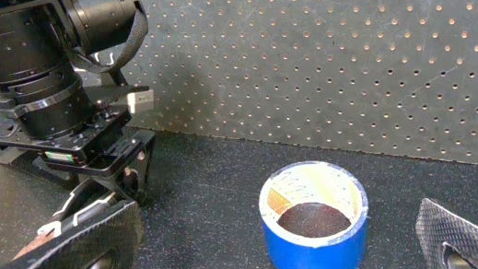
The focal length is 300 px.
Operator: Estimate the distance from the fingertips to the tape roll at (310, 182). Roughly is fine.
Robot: The tape roll is 20 cm away.
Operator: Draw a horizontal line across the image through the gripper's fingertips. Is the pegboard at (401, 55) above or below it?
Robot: The pegboard at (401, 55) appears above the gripper's fingertips in the image.
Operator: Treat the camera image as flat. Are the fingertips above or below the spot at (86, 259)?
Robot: The fingertips appear above the spot at (86, 259) in the camera image.
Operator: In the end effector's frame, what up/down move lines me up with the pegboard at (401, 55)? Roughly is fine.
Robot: It's 2 cm down in the gripper's frame.
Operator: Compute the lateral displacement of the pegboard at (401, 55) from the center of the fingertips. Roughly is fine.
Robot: About 12 cm right, I think.
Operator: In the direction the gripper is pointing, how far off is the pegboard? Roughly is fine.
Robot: Around 23 cm forward.
